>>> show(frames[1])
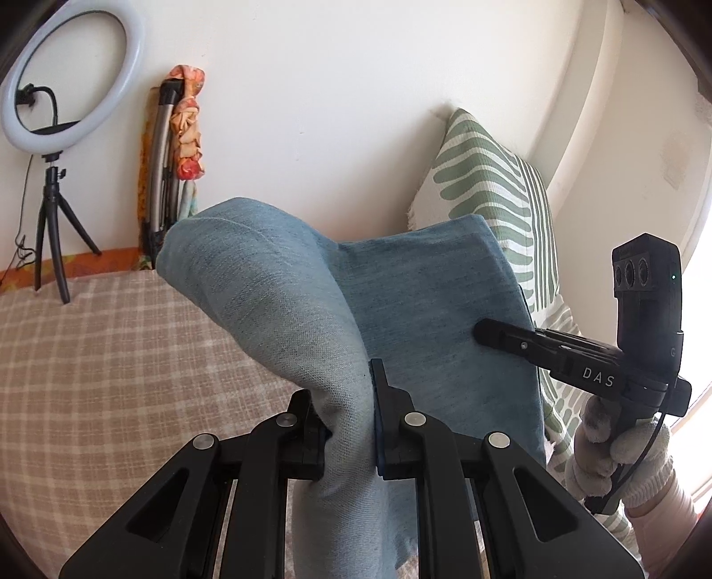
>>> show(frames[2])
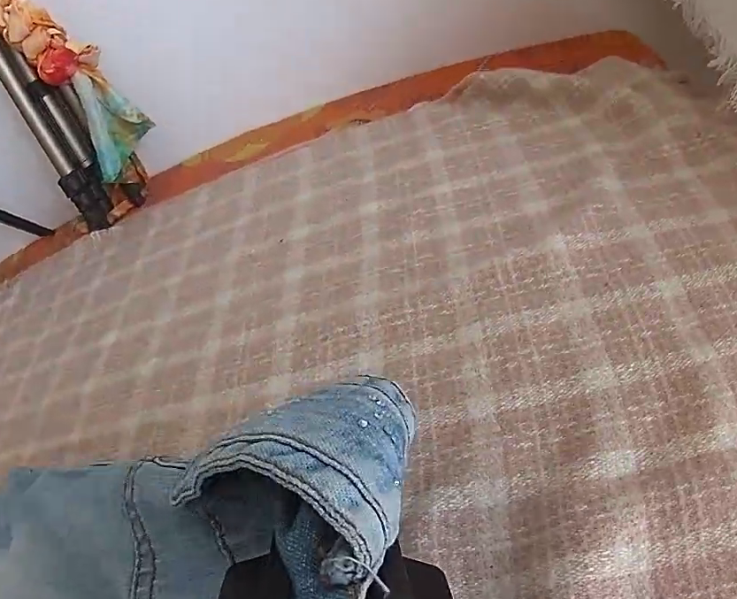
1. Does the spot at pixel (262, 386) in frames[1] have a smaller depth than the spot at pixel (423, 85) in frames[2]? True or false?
True.
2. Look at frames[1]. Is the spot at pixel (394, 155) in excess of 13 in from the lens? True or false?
True.
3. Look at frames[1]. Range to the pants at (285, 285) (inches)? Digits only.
3.5
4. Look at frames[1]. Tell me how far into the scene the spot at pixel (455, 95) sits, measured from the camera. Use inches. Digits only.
19.3
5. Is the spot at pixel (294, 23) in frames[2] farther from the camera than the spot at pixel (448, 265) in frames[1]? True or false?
True.
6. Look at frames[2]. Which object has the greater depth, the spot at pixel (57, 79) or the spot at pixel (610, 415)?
spot at pixel (57, 79)
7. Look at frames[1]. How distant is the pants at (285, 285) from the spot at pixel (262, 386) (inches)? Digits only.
9.7
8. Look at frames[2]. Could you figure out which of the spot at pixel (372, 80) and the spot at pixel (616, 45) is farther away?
spot at pixel (372, 80)
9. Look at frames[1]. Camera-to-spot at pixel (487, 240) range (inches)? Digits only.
7.1
